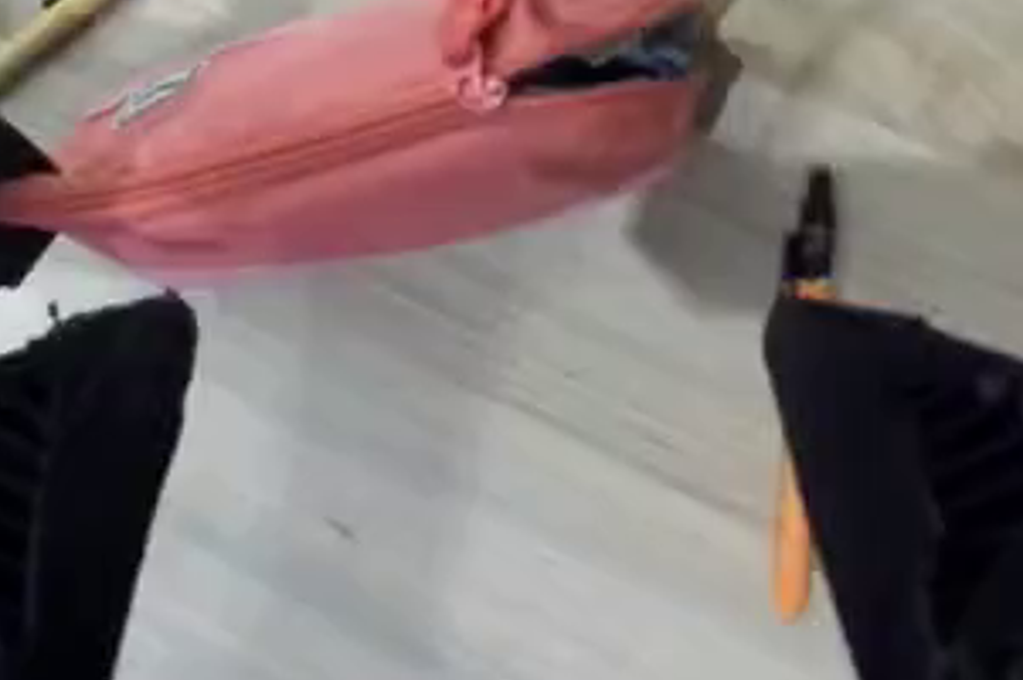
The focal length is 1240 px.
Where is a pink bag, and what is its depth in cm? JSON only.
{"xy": [406, 124], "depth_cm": 33.1}
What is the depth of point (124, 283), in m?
0.48
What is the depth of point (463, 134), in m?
0.33
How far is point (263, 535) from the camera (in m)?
0.48
